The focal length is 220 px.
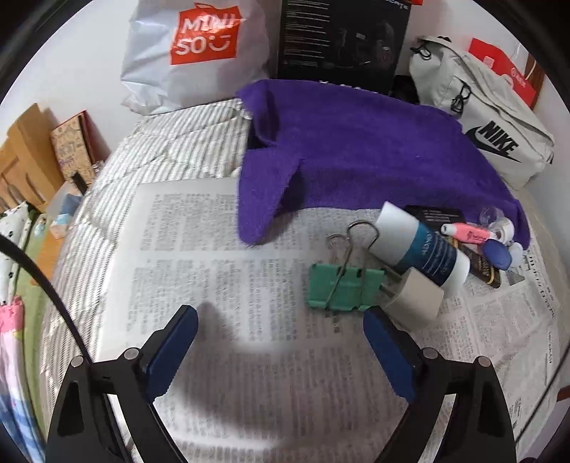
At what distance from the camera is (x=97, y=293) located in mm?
116

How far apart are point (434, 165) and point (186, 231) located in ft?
0.918

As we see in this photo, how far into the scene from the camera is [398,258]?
12.3 cm

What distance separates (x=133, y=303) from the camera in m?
0.115

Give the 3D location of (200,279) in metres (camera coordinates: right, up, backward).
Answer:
(-0.050, -0.020, -0.128)

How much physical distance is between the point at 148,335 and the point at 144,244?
0.215 ft

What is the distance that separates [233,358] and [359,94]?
1.130 feet

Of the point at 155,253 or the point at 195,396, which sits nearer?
the point at 195,396

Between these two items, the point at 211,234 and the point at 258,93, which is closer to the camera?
the point at 211,234

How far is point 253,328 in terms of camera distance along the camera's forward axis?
11.5 cm

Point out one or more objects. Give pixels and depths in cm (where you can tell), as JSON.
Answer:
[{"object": "dark flat packet", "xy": [484, 272]}, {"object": "pink marker", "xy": [466, 231], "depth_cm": 14.4}, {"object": "white charger plug", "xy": [415, 294], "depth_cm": 10.5}, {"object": "striped bed", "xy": [177, 142], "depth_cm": 21.1}, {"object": "purple towel", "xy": [374, 149], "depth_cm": 20.7}, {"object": "blue-and-white bottle", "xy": [424, 246], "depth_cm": 11.4}]

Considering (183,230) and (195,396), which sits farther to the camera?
(183,230)

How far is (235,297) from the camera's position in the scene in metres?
0.124

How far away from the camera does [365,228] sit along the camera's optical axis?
0.156 metres

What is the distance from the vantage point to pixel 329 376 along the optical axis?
10.1 centimetres

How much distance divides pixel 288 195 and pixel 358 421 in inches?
5.80

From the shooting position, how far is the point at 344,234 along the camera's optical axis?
0.152m

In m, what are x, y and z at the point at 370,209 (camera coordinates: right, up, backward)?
(0.072, 0.030, -0.166)
